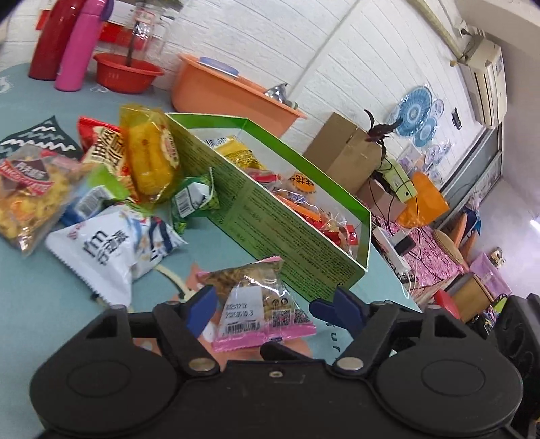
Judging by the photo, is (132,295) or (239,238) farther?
(239,238)

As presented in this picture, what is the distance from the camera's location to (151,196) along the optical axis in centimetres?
21.4

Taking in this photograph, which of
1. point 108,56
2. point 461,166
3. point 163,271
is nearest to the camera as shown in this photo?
point 163,271

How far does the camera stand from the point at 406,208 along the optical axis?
1.21 m

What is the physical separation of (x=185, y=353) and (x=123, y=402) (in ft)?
0.08

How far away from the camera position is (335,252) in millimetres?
228

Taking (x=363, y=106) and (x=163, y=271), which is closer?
(x=163, y=271)

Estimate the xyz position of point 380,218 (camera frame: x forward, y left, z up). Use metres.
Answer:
(1.031, -0.455, 0.056)

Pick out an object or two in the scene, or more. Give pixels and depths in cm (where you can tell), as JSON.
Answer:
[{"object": "teal patterned tablecloth", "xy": [51, 304]}, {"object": "pink-edged clear plastic snack packet", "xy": [262, 306]}, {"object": "green cardboard box", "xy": [287, 233], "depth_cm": 23.9}]

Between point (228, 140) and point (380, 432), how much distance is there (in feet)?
1.13

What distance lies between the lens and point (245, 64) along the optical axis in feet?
2.02

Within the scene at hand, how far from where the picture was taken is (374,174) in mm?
1044

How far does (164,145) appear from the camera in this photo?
0.21m

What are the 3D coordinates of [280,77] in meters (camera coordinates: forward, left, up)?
(0.695, -0.013, 0.491)

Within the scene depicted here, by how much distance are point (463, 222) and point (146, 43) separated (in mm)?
3072

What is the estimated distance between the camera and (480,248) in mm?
2581

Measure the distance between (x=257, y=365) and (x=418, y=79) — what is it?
4.297 feet

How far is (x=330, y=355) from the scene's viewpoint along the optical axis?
21.5 cm
